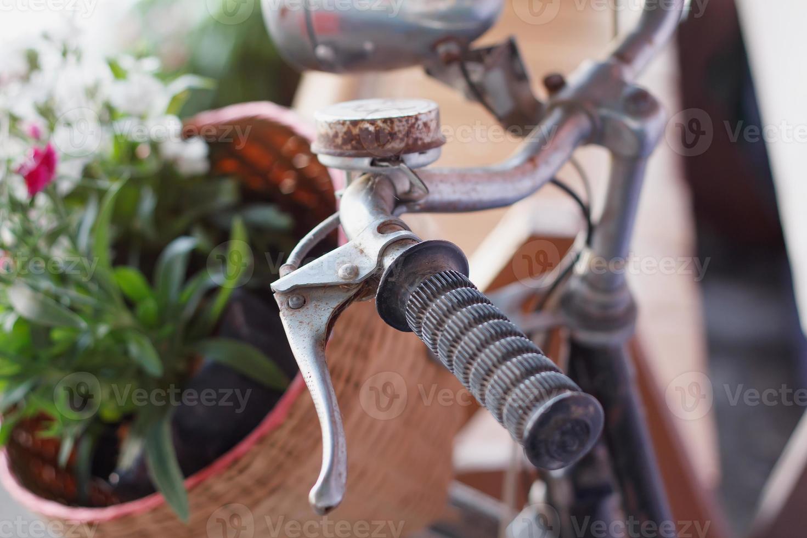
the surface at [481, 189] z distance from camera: 534 mm.
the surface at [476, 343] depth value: 423 mm.
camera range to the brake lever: 451 mm.
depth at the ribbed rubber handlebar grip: 414 mm.
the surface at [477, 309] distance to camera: 430 mm.
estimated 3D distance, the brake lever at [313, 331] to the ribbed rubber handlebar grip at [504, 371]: 92 mm.
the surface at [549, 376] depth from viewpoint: 413 mm.
